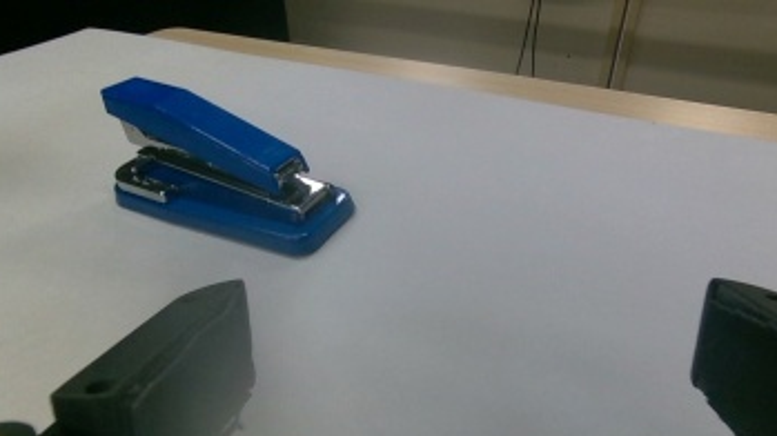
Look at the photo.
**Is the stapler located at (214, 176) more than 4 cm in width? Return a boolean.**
true

